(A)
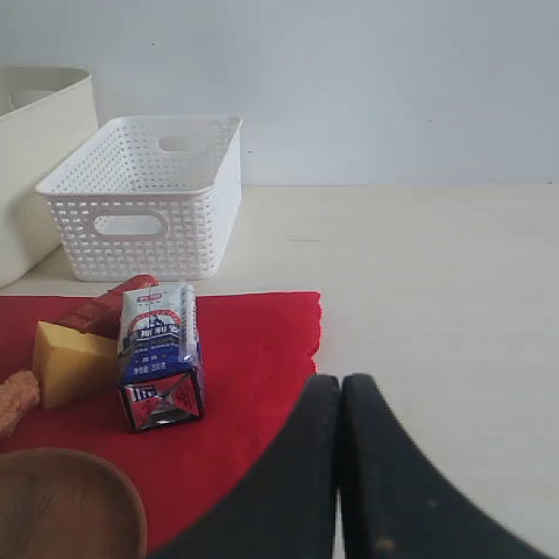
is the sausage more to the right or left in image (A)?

left

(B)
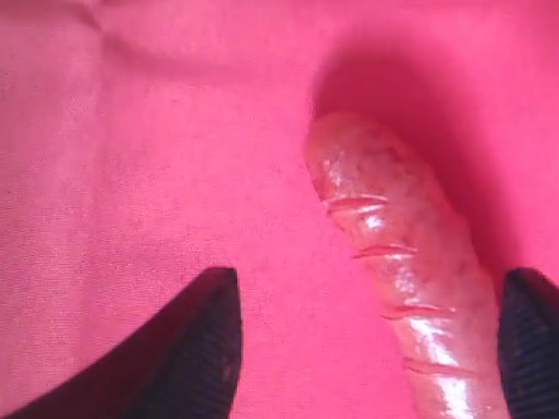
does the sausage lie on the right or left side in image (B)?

right

